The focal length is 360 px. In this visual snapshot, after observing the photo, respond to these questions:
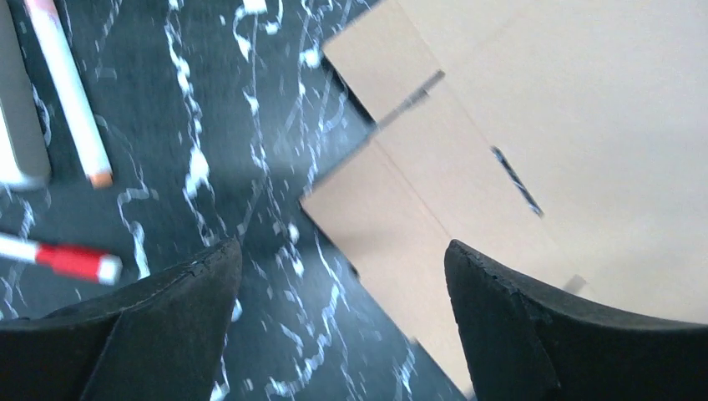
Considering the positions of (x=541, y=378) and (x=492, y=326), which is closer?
(x=541, y=378)

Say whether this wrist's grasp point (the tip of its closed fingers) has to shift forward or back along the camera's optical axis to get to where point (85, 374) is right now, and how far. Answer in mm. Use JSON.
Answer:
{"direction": "back", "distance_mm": 88}

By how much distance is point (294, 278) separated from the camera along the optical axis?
0.231m

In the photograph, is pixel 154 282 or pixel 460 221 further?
pixel 460 221

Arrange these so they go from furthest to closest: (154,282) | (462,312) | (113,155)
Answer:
(113,155), (462,312), (154,282)

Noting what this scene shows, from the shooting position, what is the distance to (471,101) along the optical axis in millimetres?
244

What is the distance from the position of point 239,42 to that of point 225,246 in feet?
0.460

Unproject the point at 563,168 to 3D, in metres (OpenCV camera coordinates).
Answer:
(0.157, -0.026, 0.260)

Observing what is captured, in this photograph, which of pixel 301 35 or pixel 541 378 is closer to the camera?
pixel 541 378

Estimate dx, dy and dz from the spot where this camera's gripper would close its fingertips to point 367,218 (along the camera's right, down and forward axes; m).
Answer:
(0.016, -0.008, 0.086)

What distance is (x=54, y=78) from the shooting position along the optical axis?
0.190 m

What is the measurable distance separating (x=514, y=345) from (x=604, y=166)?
9.57 inches

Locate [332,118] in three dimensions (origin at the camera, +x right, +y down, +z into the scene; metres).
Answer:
(-0.009, -0.054, 0.229)

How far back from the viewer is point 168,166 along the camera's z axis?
0.213 meters

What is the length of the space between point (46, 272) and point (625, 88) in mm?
406

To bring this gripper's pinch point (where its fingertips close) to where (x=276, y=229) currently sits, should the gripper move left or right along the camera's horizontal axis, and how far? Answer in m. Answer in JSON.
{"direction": "left", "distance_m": 0.042}

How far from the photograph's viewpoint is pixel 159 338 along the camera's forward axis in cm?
8.5

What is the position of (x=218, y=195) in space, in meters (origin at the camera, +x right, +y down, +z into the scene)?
(-0.079, -0.005, 0.219)

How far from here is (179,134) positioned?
0.213 metres

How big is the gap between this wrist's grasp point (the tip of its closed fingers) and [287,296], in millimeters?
98

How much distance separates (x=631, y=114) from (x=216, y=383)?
35.0cm

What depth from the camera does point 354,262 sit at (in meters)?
0.236

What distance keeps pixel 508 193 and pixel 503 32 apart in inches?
4.35

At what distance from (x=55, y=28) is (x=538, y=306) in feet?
0.834

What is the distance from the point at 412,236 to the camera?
242 millimetres

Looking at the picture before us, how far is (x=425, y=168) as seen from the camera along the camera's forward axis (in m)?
0.241

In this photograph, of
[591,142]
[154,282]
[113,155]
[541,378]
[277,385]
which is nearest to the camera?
[541,378]
